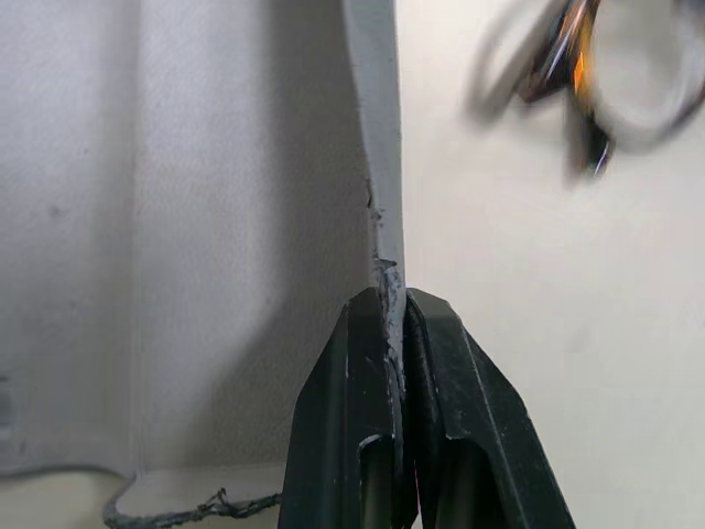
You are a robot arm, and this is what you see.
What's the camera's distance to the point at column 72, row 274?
Roughly 11.1 cm from the viewpoint.

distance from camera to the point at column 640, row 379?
Its depth is about 10.7 cm.

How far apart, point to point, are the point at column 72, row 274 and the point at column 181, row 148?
I'd say 4.3 cm.

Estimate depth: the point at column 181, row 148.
The camera is 11.8 cm from the point at column 181, row 148.

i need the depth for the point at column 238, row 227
The depth is 11.3 cm.

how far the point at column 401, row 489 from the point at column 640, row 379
Straight line: 7.7 cm.

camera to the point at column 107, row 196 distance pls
About 11.5 cm from the camera.

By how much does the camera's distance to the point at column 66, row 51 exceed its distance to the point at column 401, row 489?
It's 5.8 cm farther away.

